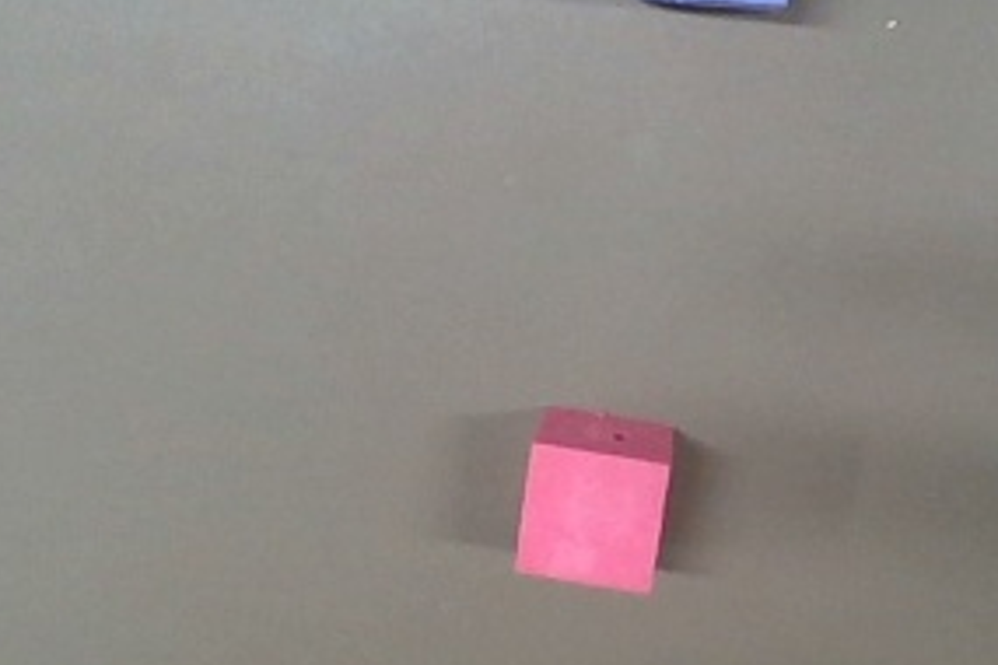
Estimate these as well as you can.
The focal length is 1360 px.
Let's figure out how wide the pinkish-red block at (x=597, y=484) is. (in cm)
around 6.0 cm
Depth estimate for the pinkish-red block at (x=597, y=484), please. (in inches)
around 22.7 in
